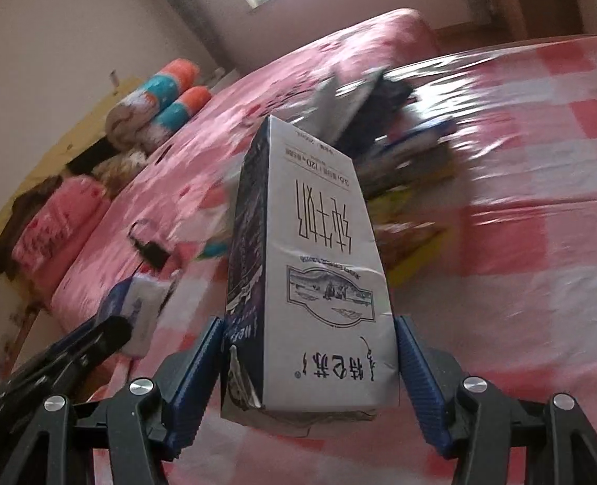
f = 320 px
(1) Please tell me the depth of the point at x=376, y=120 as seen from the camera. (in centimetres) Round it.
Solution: Depth: 22cm.
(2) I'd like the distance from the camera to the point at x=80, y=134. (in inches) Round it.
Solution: That's 73in.
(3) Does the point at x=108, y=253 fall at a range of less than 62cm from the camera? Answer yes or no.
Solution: no
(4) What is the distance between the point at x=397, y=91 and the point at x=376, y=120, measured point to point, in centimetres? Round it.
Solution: Somewhere around 3cm.
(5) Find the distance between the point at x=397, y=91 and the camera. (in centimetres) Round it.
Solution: 21cm from the camera.
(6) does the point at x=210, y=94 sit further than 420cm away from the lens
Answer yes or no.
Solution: no
